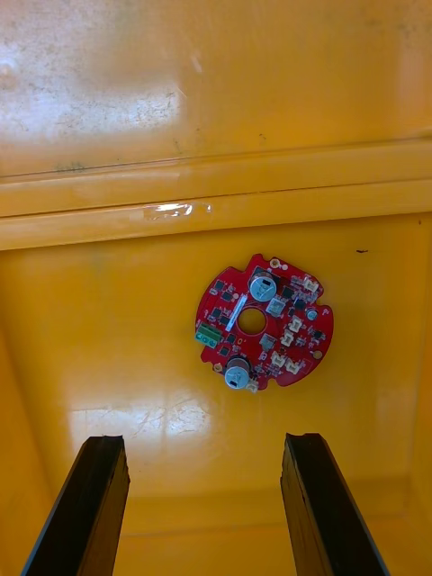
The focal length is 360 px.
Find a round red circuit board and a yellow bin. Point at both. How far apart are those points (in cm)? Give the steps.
Round red circuit board: at (294, 335), depth ≈ 23.6 cm
Yellow bin: at (114, 184), depth ≈ 15.9 cm
Gap in the image plane ≈ 12.8 cm
Depth gap = 23.6 - 15.9 = 7.7 cm
Distance = sqrt(gap in the image plane^2 + depth gap^2) = sqrt(12.8^2 + 7.7^2) = 14.9 cm
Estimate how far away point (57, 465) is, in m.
0.288
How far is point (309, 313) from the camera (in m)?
0.232
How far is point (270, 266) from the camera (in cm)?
23.0
